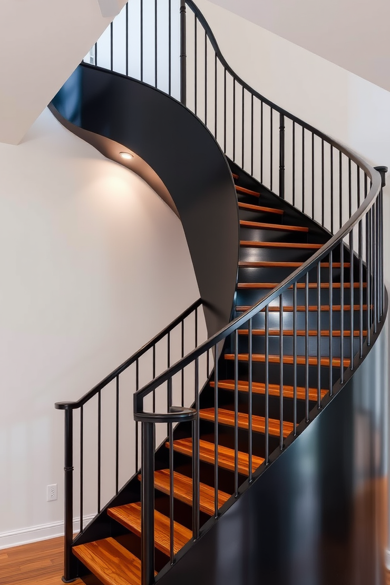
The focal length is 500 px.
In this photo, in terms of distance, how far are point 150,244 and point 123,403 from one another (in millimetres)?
1368

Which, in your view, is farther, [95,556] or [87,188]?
[87,188]

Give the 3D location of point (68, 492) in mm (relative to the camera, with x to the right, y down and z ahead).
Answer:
(-778, 1233, 2995)

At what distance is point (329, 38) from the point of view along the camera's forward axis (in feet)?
6.85

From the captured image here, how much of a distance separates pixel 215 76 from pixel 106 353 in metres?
2.65

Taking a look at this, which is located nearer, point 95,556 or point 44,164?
point 95,556

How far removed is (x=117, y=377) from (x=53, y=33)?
2019 mm

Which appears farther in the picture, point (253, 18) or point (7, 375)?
point (7, 375)

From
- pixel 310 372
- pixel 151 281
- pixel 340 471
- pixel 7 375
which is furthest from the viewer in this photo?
pixel 151 281

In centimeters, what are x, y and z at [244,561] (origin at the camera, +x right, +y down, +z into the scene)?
(22, 118, 213)

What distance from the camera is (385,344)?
298 centimetres

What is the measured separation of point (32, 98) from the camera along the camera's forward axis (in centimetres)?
301

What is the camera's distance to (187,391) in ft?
14.7

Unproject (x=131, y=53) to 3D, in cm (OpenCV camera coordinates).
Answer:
(-65, -244, 533)

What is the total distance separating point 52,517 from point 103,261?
2.02m

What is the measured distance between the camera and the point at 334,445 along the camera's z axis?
7.90 ft

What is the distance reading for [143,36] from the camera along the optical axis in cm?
550

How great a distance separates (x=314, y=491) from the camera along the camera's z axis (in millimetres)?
2312

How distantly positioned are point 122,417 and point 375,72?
2.99 m

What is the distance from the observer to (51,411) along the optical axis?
147 inches

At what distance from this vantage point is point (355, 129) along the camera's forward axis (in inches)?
152

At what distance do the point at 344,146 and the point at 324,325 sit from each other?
1.43 meters

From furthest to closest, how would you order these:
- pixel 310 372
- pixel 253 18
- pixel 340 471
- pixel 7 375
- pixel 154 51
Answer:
pixel 154 51, pixel 7 375, pixel 310 372, pixel 340 471, pixel 253 18
